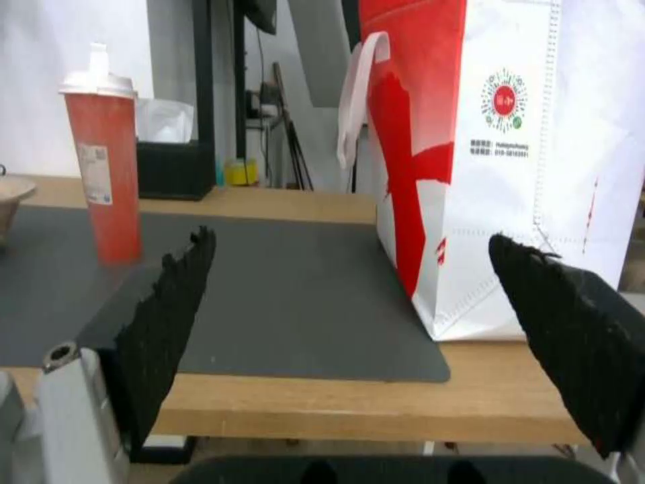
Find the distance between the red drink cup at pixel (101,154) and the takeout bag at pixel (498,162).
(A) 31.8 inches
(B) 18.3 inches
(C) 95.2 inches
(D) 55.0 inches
B
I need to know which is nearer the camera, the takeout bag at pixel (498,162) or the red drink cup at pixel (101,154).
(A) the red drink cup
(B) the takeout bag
B
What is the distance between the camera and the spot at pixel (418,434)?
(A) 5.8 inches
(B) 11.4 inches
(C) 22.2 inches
B
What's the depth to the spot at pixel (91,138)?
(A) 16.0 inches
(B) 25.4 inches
A
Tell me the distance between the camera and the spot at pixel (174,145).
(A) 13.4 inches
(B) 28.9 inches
B
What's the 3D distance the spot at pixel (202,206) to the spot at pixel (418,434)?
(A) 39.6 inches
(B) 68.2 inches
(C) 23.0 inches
C
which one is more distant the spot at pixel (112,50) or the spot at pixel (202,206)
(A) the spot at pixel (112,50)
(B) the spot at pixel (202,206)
A
